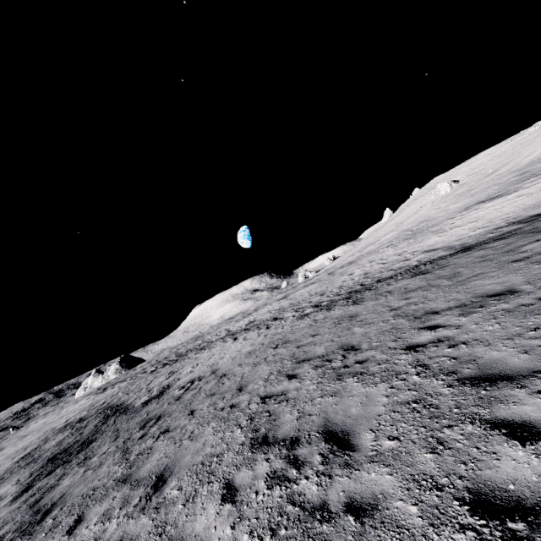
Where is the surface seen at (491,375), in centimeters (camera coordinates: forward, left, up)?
(414, -338, -161)

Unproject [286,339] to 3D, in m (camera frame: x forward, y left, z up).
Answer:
(14.23, -0.87, -3.63)

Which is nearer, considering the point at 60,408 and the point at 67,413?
the point at 67,413

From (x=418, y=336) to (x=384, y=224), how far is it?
71.3 m

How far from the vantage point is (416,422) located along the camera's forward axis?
12.9 feet

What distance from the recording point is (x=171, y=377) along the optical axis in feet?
69.6

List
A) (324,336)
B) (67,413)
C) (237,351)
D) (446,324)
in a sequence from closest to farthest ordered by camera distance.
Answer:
(446,324) < (324,336) < (237,351) < (67,413)

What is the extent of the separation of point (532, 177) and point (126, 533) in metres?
36.9

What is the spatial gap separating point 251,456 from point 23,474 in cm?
1483

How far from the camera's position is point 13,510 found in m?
8.40

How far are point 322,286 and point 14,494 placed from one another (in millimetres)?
29268

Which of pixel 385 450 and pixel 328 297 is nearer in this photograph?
pixel 385 450

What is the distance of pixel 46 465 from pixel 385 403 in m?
15.7

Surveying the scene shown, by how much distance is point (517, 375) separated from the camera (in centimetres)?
388

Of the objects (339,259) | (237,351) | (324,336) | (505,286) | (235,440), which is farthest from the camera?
(339,259)

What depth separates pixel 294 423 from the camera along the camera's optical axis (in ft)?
18.1

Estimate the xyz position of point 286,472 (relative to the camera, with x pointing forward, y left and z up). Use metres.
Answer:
(4.21, -0.26, -3.14)

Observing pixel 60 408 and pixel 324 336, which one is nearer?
pixel 324 336

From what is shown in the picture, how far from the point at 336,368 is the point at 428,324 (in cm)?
273

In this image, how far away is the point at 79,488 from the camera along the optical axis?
768 centimetres

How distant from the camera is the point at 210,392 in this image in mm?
11086

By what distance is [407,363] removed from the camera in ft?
18.7

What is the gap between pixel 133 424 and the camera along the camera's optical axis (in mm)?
11977
